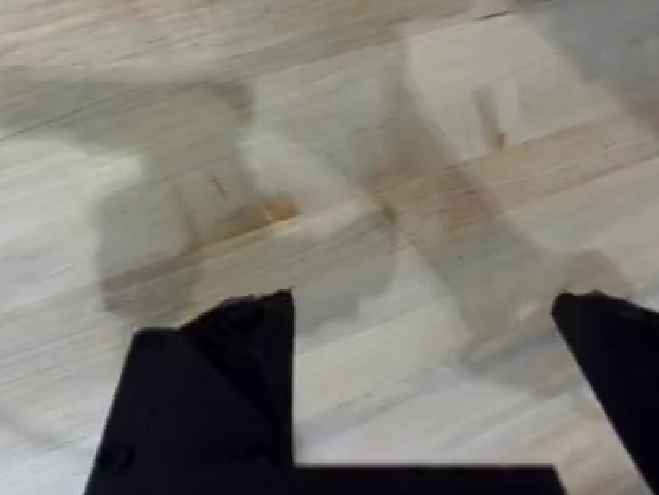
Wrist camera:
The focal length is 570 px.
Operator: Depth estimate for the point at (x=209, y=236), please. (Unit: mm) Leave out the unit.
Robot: 360
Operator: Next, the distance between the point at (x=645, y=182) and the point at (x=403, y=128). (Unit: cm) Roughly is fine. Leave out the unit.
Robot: 22
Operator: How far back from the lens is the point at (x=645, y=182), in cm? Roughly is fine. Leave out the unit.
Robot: 48
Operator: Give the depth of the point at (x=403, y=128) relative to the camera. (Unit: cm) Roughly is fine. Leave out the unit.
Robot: 40
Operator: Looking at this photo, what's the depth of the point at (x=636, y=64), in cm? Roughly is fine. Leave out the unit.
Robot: 46
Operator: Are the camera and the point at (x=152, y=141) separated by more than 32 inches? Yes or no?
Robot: no
